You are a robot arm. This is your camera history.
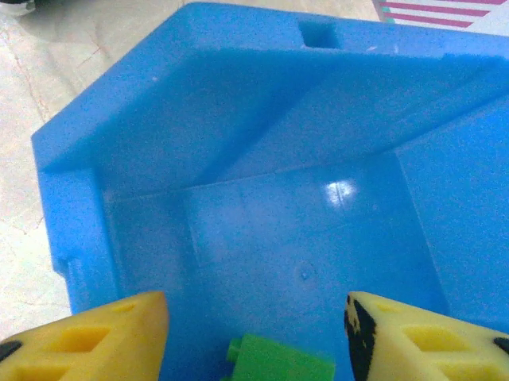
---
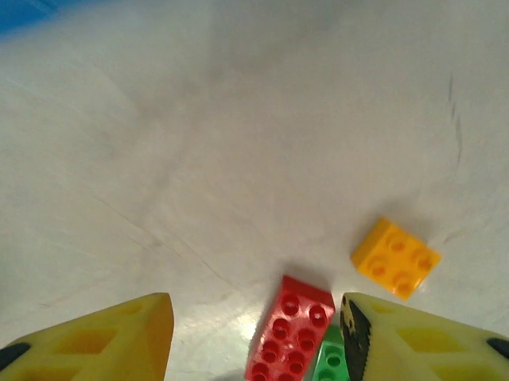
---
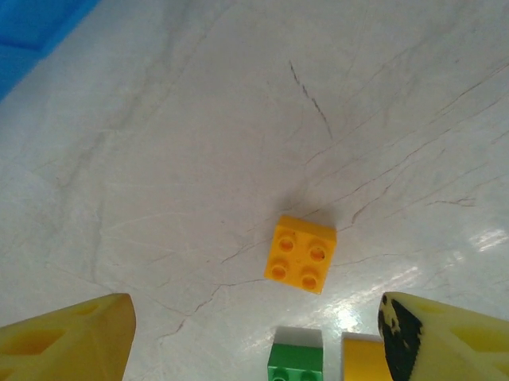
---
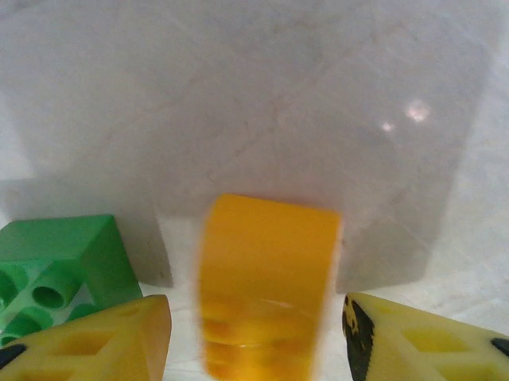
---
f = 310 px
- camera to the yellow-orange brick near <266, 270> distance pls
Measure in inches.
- about 2.8 inches
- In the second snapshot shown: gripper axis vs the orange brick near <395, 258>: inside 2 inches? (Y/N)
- N
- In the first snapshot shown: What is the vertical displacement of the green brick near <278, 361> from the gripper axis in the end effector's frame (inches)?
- down by 2.1 inches
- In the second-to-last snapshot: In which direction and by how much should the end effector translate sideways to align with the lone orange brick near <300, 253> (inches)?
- right by 0.9 inches
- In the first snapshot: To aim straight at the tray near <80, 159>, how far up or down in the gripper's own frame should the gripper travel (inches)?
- up by 1.6 inches
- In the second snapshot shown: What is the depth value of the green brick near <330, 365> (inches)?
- about 6.9 inches
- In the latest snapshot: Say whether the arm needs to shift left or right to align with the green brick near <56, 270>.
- left
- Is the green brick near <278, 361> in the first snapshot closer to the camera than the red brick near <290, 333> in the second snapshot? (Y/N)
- Y
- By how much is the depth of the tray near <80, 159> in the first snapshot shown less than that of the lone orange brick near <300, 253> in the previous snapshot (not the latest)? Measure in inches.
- 2.8 inches
